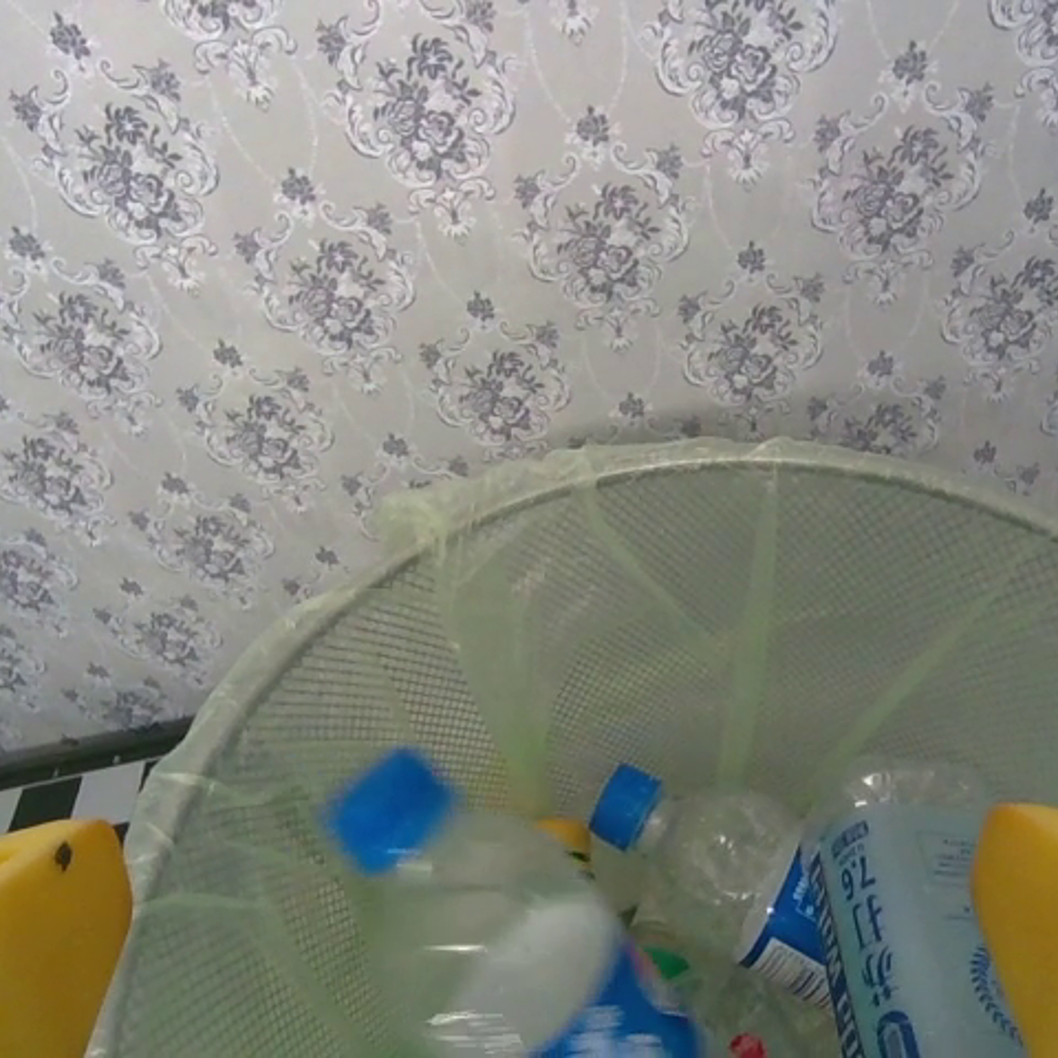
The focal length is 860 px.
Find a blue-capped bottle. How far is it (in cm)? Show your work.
Pixel: (730, 887)
Edges: (692, 939), (766, 796)
Span in pixels = √((766 − 692)² + (939 − 796)²) = 161 px
Physical span ≈ 6.0 cm
Distance = focal length × physical span ÷ span in pixels = 860 × 6.0 ÷ 161 = 32.0 cm
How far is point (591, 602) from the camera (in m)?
0.285
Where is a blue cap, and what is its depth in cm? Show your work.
Pixel: (629, 799)
Edges: (605, 841), (644, 772)
Span in pixels = √((644 − 605)² + (841 − 772)²) = 79 px
Physical span ≈ 3.0 cm
Distance = focal length × physical span ÷ span in pixels = 860 × 3.0 ÷ 79 = 32.7 cm
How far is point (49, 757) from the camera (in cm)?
53.9
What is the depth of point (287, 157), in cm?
32.6
